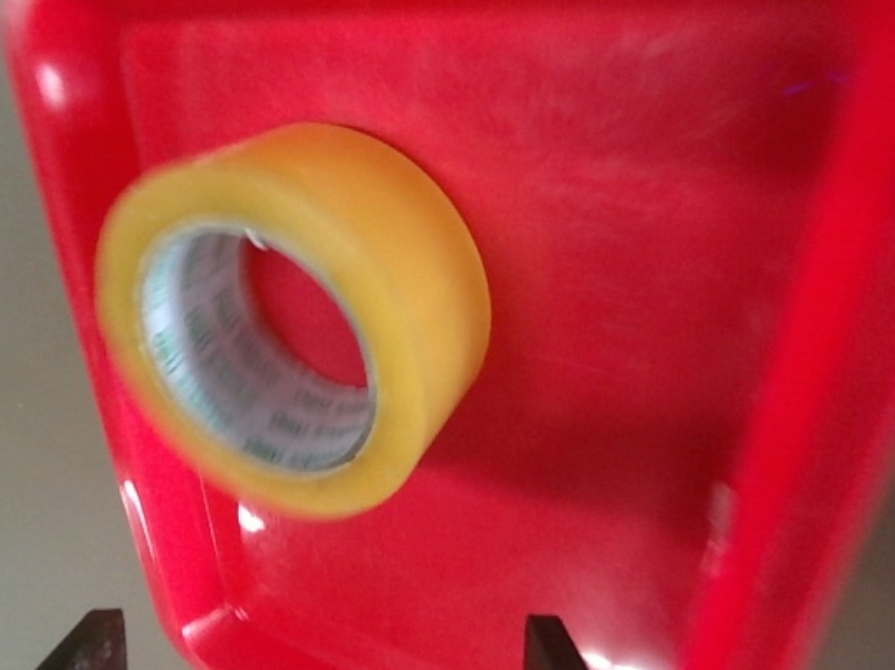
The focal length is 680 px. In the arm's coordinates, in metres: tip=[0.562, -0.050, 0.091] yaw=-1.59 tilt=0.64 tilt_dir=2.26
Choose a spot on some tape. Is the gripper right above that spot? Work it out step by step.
Tape: at (299, 442)
Spot straight below the gripper: (475, 438)
Gap right in the picture ≈ -0.049 m
Gap up in the picture ≈ 0.003 m
Picture right, in the arm's axes = (cos(yaw), sin(yaw)) = (cos(-1.59), sin(-1.59)) = (-0.019, -1.000)
Picture up, in the arm's axes = (-sin(yaw), cos(yaw)) = (1.000, -0.019)
Move = gap right × picture right + gap up × picture up = -0.049 × (-0.019, -1.000) + 0.003 × (1.000, -0.019) = (0.004, 0.049) m
Target = tip + move = (0.562, -0.050) + (0.004, 0.049) = (0.566, -0.001) m
Distance to move = √(0.004² + 0.049²) = 0.049 m
Lined up (within 0.02 m)? 0.049 ≥ 0.02, so no
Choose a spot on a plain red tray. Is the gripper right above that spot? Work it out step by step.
Plain red tray: at (681, 151)
Spot straight below the gripper: (475, 438)
Gap right in the picture ≈ 0.048 m
Gap up in the picture ≈ 0.100 m
Picture right, in the arm's axes = (cos(yaw), sin(yaw)) = (cos(-1.59), sin(-1.59)) = (-0.019, -1.000)
Picture up, in the arm's axes = (-sin(yaw), cos(yaw)) = (1.000, -0.019)
Move = gap right × picture right + gap up × picture up = 0.048 × (-0.019, -1.000) + 0.100 × (1.000, -0.019) = (0.099, -0.050) m
Target = tip + move = (0.562, -0.050) + (0.099, -0.050) = (0.661, -0.100) m
Distance to move = √(0.099² + (-0.050)²) = 0.111 m
Lined up (within 0.02 m)? 0.111 ≥ 0.02, so no
